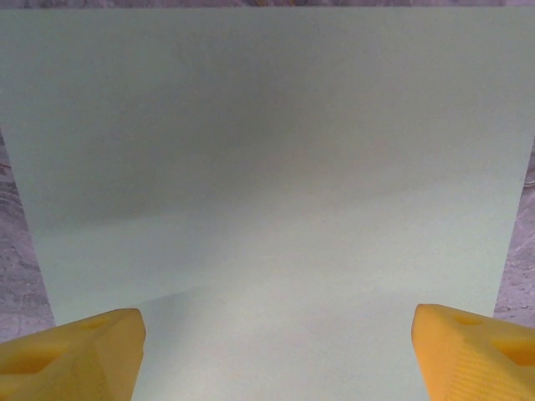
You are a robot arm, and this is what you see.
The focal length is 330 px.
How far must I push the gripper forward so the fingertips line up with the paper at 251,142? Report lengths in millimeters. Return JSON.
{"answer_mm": 48}
